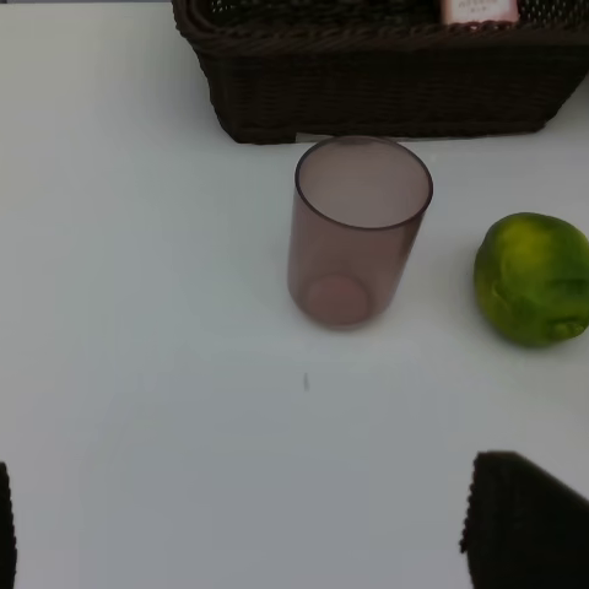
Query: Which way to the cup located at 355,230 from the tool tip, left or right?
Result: Right.
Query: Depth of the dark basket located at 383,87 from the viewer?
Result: 48.5cm.
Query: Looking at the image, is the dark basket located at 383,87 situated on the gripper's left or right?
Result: Right.
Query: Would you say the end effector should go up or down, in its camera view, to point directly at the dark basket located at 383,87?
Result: Up.
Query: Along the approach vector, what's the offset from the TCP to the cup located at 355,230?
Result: 23.7cm.
